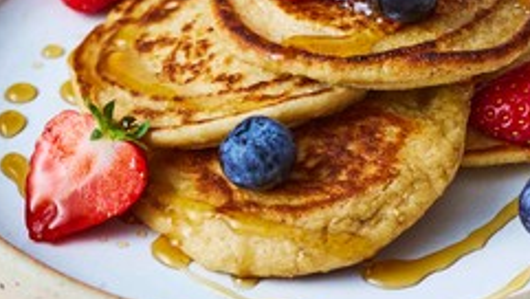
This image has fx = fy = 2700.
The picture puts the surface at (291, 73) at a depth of 70.9 cm.
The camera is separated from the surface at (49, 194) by 70.4 cm.
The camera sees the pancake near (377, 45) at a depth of 71.1 cm.
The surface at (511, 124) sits 72.2 cm from the camera.
